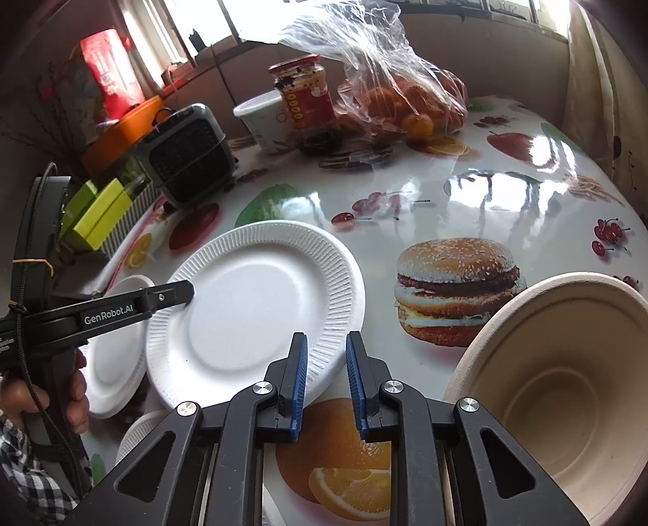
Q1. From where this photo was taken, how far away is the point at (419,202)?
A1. about 19.7cm

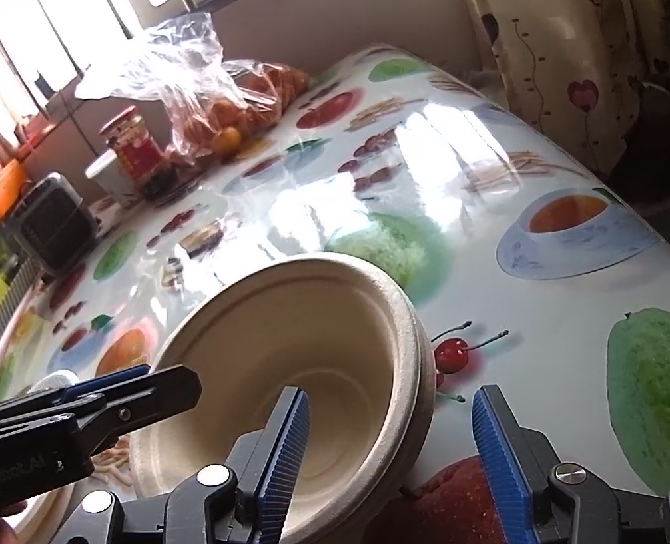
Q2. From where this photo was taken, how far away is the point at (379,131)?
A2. about 37.7cm

